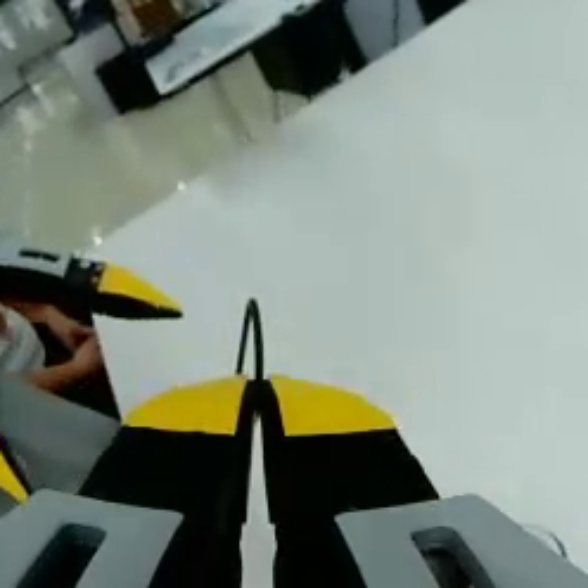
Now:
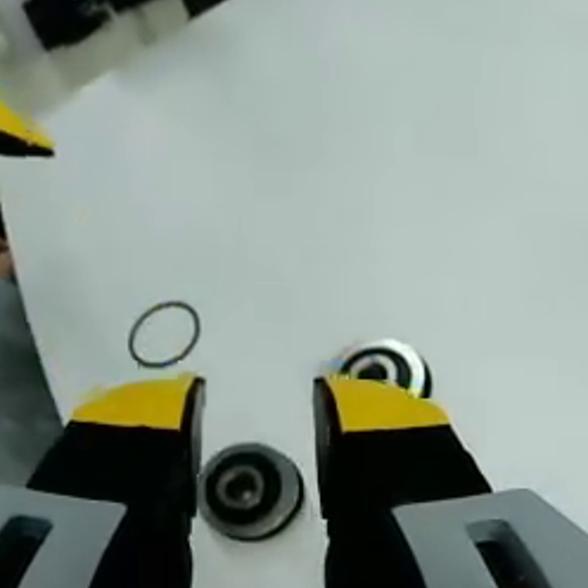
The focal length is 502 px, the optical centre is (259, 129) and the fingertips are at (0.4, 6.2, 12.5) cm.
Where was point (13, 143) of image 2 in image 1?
[137, 306]
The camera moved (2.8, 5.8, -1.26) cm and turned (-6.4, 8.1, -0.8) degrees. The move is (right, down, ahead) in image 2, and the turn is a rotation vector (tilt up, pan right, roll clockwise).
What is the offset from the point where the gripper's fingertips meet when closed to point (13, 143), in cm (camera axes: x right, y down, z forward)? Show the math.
In image 1: (137, 306)
Lens distortion: too large to triangulate
Depth ≈ 24.2 cm
Right of the camera ≈ -13.0 cm
Down from the camera ≈ 0.7 cm
Offset = (right, down, depth) − fingertips = (-13.0, 0.7, 24.2) − (0.4, 6.2, 12.5) = (-13.4, -5.5, 11.7) cm
If I closed now, would that point be between the fingertips? no
